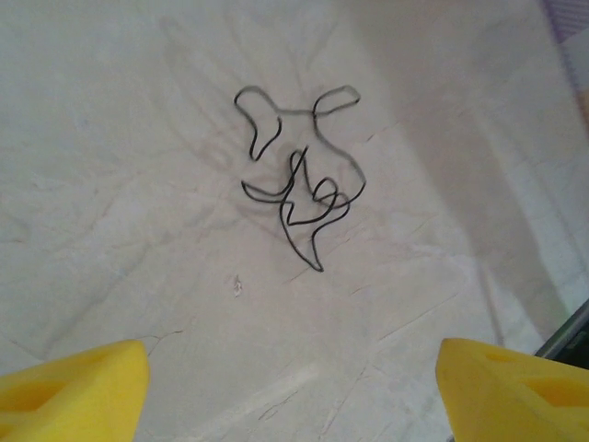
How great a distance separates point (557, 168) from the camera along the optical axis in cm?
44.9

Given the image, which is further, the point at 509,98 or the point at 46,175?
the point at 509,98

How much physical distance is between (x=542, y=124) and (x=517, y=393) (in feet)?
1.65

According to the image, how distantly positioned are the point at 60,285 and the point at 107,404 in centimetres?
10.9

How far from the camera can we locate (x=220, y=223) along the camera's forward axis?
0.21 meters

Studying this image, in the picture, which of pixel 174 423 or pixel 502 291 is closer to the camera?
pixel 174 423

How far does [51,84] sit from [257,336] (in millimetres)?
168

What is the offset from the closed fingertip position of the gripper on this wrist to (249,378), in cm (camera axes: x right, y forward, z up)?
(-2.2, 10.5, -5.0)

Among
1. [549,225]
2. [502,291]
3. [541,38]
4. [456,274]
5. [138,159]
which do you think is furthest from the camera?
[541,38]

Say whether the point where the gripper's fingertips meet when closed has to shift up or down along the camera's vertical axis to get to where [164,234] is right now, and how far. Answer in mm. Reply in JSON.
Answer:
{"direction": "up", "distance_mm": 29}

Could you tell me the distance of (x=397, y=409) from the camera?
0.807 feet

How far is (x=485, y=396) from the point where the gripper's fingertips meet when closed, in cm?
4.4

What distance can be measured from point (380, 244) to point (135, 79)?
192 mm

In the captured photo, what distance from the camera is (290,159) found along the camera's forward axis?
0.24 metres

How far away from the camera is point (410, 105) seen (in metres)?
0.32

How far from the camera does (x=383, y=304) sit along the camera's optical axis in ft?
0.85

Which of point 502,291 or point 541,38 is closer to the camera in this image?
point 502,291

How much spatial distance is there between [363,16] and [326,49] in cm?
6.5

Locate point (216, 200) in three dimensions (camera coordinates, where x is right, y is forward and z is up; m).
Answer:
(-0.042, 0.208, 0.013)

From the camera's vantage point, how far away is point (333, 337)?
23.1 centimetres

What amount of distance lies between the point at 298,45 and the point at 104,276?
20.4cm

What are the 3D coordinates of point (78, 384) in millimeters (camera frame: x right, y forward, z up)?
(-41, 69, -31)

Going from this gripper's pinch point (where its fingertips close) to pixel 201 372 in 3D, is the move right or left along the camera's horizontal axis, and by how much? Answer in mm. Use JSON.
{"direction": "left", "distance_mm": 46}

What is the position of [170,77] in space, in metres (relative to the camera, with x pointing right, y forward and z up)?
(-0.069, 0.208, 0.084)

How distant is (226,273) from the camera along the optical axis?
20.3 centimetres

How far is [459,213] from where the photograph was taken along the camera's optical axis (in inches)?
12.83

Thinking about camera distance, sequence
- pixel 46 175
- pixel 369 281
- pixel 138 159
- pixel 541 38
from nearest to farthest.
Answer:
1. pixel 46 175
2. pixel 138 159
3. pixel 369 281
4. pixel 541 38
